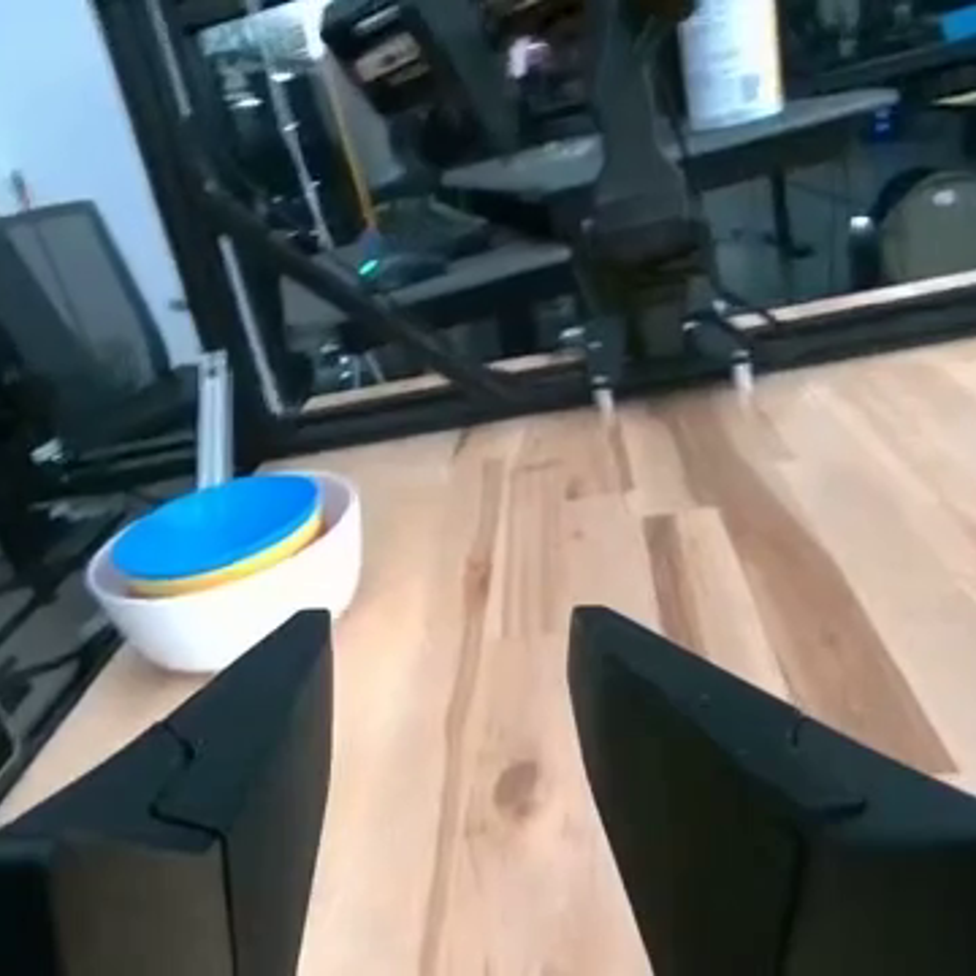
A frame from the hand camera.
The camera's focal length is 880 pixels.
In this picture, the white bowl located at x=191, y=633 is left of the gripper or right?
left
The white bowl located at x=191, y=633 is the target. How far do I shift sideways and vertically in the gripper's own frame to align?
left by 11.2 centimeters; down by 18.0 centimeters
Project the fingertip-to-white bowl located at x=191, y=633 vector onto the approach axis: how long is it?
31.7 centimeters
